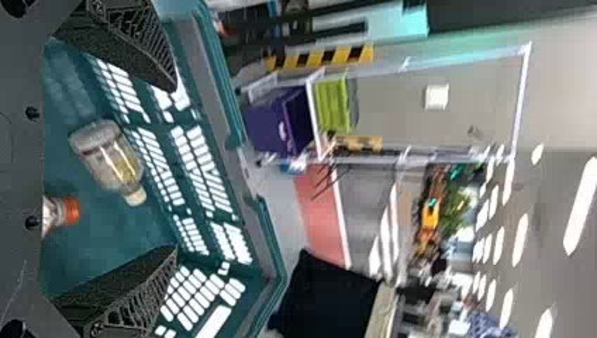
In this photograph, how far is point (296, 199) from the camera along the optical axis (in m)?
2.953

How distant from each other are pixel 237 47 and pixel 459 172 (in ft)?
22.385

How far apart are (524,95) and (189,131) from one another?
1951mm

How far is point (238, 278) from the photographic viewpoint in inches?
21.02

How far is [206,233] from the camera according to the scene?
0.535 meters

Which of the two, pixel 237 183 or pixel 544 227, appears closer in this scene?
pixel 237 183

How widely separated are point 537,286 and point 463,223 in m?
1.877

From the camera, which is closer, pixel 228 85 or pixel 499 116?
pixel 228 85

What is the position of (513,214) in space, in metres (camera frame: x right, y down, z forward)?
(4.232, 0.928, 5.960)

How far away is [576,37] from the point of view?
4.908 feet

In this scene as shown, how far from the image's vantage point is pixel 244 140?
0.394 m

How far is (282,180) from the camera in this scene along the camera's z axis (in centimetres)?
267.4

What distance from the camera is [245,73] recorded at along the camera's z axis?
214.5 centimetres

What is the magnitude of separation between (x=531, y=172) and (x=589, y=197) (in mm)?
2173

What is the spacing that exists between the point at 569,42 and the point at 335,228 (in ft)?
7.879

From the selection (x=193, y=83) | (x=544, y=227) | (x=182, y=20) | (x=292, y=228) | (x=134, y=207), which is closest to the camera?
(x=182, y=20)

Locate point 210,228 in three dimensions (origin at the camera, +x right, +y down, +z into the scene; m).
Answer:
(-0.151, 0.105, 0.522)

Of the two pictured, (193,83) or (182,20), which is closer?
(182,20)

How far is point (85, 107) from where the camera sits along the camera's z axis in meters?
0.444

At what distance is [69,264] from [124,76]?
0.282 m

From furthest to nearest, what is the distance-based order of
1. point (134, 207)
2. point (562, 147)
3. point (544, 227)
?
point (544, 227), point (562, 147), point (134, 207)

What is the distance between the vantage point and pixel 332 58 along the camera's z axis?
6.714 feet

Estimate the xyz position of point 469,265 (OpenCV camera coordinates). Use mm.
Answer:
(3225, 1845, 5711)
